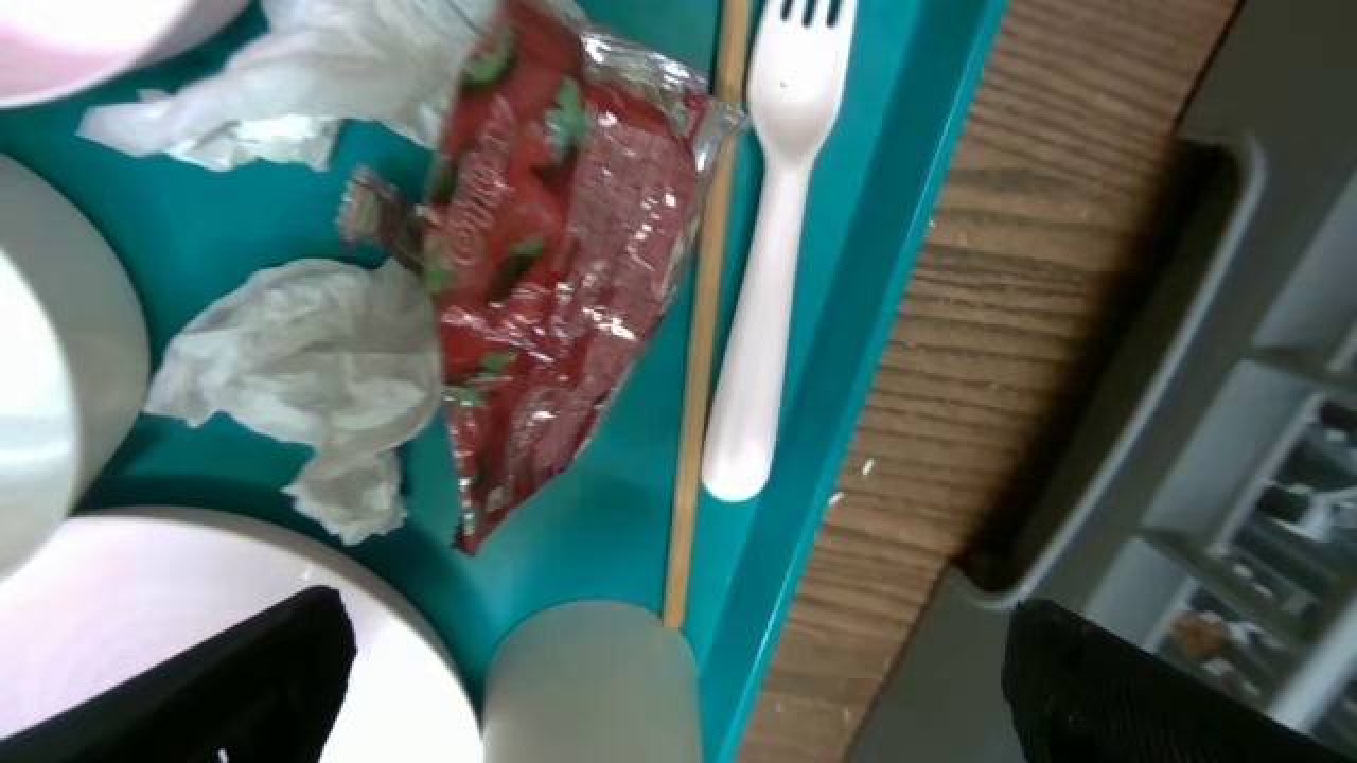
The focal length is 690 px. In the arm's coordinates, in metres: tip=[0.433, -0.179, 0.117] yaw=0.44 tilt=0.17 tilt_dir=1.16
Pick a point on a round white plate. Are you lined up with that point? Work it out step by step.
Round white plate: pixel (143, 579)
Where the gripper would land: (627, 364)
Gap right in the image ≈ -0.149 m
Gap up in the image ≈ -0.063 m
Image right, in the arm's axes = (cos(yaw), sin(yaw)) = (cos(0.44), sin(0.44)) = (0.905, 0.426)
Image up, in the arm's axes = (-sin(yaw), cos(yaw)) = (-0.426, 0.905)
Move = gap right * image right + gap up * image up = -0.149 * (0.905, 0.426) + (-0.063) * (-0.426, 0.905) = (-0.108, -0.120) m
Goal = tip + move = (0.433, -0.179) + (-0.108, -0.120) = (0.325, -0.299) m
Distance to move = sqrt((-0.108)^2 + (-0.120)^2) = 0.161 m
Lined up (within 0.02 m)? 0.161 >= 0.02, so no
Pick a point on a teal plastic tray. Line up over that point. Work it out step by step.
Teal plastic tray: pixel (200, 225)
Where the gripper would land: (627, 364)
Gap right in the image ≈ -0.111 m
Gap up in the image ≈ 0.041 m
Image right, in the arm's axes = (cos(yaw), sin(yaw)) = (cos(0.44), sin(0.44)) = (0.905, 0.426)
Image up, in the arm's axes = (-sin(yaw), cos(yaw)) = (-0.426, 0.905)
Move = gap right * image right + gap up * image up = -0.111 * (0.905, 0.426) + 0.041 * (-0.426, 0.905) = (-0.118, -0.010) m
Goal = tip + move = (0.433, -0.179) + (-0.118, -0.010) = (0.315, -0.189) m
Distance to move = sqrt((-0.118)^2 + (-0.010)^2) = 0.118 m
Lined up to begin with (within 0.02 m)? 0.118 >= 0.02, so no
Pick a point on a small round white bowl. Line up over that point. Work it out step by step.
Small round white bowl: pixel (73, 329)
Where the gripper would land: (627, 364)
Gap right in the image ≈ -0.121 m
Gap up in the image ≈ 0.024 m
Image right, in the arm's axes = (cos(yaw), sin(yaw)) = (cos(0.44), sin(0.44)) = (0.905, 0.426)
Image up, in the arm's axes = (-sin(yaw), cos(yaw)) = (-0.426, 0.905)
Move = gap right * image right + gap up * image up = -0.121 * (0.905, 0.426) + 0.024 * (-0.426, 0.905) = (-0.120, -0.030) m
Goal = tip + move = (0.433, -0.179) + (-0.120, -0.030) = (0.313, -0.209) m
Distance to move = sqrt((-0.120)^2 + (-0.030)^2) = 0.124 m
Lined up to begin with (within 0.02 m)? 0.124 >= 0.02, so no
